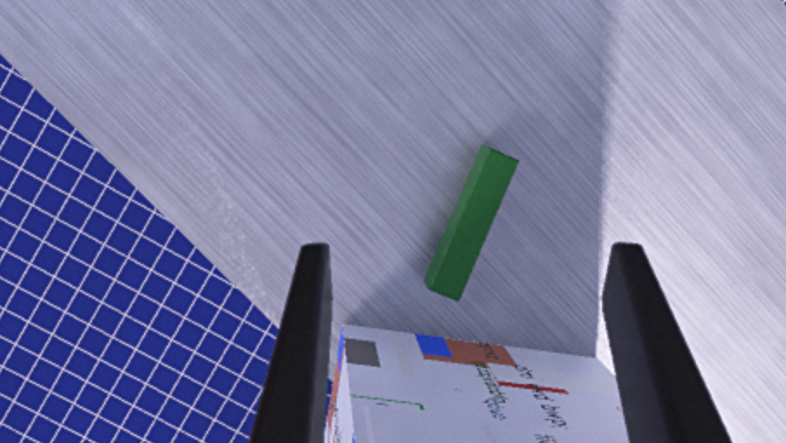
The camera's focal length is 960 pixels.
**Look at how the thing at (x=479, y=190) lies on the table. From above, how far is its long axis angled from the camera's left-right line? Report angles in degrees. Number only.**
67

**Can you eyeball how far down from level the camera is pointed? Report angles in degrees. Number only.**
80

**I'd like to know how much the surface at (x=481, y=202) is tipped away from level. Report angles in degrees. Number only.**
0

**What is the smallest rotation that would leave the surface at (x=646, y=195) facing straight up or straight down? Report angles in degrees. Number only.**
0

